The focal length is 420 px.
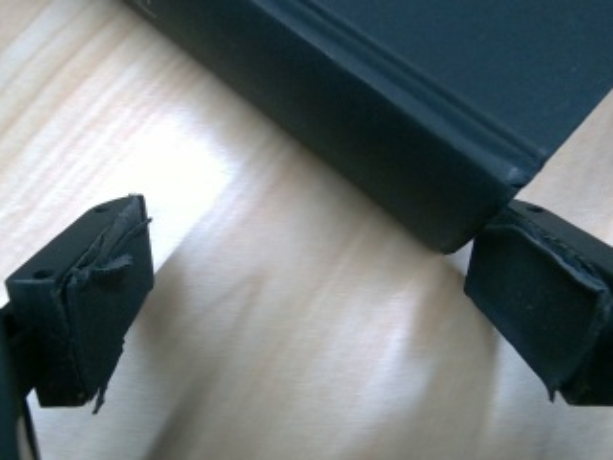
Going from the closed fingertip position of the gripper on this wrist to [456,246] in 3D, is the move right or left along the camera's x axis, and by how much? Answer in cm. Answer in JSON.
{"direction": "right", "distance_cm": 2.8}

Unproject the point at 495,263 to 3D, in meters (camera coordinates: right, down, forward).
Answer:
(0.036, 0.007, 0.083)

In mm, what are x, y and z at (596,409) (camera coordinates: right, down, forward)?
(62, 38, 92)

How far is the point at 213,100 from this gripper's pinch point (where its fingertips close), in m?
0.056

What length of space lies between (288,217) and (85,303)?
57 millimetres

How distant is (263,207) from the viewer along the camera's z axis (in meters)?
0.109

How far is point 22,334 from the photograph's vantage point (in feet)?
0.188

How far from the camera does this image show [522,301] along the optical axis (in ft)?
0.253

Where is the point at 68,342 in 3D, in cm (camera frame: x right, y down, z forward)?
(-3.5, 1.7, 5.9)

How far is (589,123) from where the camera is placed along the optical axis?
0.417 ft

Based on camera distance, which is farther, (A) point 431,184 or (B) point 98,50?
(B) point 98,50

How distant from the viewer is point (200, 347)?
9.4cm

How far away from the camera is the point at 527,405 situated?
0.306 feet

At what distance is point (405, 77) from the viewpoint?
0.076 m

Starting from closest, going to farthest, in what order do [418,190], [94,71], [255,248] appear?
[418,190] < [255,248] < [94,71]

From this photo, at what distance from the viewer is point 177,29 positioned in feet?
0.401

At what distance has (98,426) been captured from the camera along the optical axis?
8.6 cm

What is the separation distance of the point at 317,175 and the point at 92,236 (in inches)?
2.48

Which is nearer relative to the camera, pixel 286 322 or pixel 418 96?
pixel 418 96

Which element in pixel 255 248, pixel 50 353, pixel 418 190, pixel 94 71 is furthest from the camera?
pixel 94 71

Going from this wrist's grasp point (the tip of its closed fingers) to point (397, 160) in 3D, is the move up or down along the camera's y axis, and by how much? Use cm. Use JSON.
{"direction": "up", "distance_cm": 2.1}

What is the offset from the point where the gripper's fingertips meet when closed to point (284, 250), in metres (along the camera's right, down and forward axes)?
(-0.008, -0.003, -0.009)

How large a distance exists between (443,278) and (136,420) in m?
0.078

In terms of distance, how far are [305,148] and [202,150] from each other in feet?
0.096

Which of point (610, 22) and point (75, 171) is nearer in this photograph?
point (610, 22)

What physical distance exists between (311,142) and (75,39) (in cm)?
8.9
